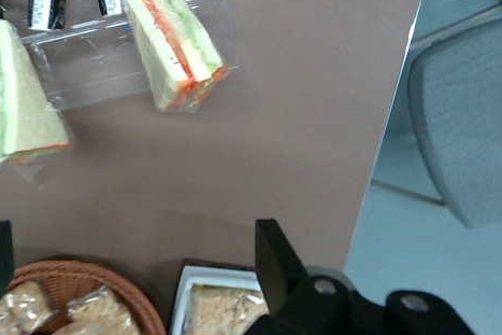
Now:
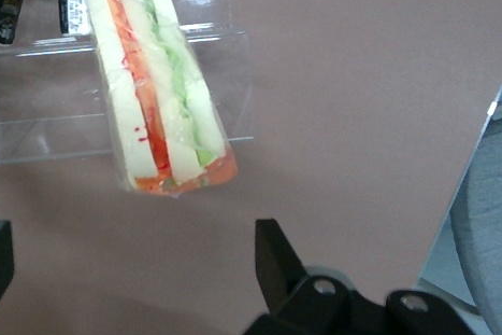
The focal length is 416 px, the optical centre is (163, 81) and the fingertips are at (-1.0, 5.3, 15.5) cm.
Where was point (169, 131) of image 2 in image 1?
[189, 57]
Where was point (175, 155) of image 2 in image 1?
[195, 69]
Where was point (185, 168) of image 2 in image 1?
[202, 75]
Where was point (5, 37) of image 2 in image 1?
[61, 24]
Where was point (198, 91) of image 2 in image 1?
[201, 33]
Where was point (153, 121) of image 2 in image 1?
[179, 53]
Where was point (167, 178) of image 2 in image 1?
[193, 81]
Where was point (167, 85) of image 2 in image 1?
[183, 33]
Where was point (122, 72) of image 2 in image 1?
[155, 30]
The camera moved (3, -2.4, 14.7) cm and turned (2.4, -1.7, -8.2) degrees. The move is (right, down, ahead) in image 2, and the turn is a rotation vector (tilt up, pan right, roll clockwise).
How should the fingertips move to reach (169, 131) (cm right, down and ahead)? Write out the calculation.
In image 1: (189, 57)
Lens distortion: small
Without the rotation = (189, 57) rotated by (-2.4, 1.7, 8.2) degrees = (203, 79)
Disparity in y = 79 - 131 = -52 px
Pixels from centre = 79 - 81 = -2 px
Depth = (focal length * move down - pixels from centre * move ahead) / disparity = (416 * (-2.4) - (-2) * 14.7) / (-52) = (-998.4 - (-29.4)) / (-52) = -969 / (-52) = 18.6 cm
Right of the camera = (x - centre x) * depth / focal length = (169 - 163) * 18.6 / 416 = 0.3 cm
Down from the camera = (y - centre y) * depth / focal length = (131 - 81) * 18.6 / 416 = 2.2 cm
Offset = (right, down, depth) - fingertips = (0.3, 2.2, 18.6) - (-1.0, 5.3, 15.5) = (1.3, -3.1, 3.1) cm
Between the fingers? no
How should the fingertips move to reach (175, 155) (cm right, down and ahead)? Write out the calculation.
In image 1: (195, 69)
Lens distortion: small
Without the rotation = (195, 69) rotated by (-2.4, 1.7, 8.2) degrees = (208, 92)
Disparity in y = 92 - 155 = -63 px
Pixels from centre = 92 - 81 = 11 px
Depth = (focal length * move down - pixels from centre * move ahead) / disparity = (416 * (-2.4) - 11 * 14.7) / (-63) = (-998.4 - 161.7) / (-63) = -1160.1 / (-63) = 18.4 cm
Right of the camera = (x - centre x) * depth / focal length = (175 - 163) * 18.4 / 416 = 0.5 cm
Down from the camera = (y - centre y) * depth / focal length = (155 - 81) * 18.4 / 416 = 3.3 cm
Offset = (right, down, depth) - fingertips = (0.5, 3.3, 18.4) - (-1.0, 5.3, 15.5) = (1.5, -2.0, 2.9) cm
Between the fingers? no
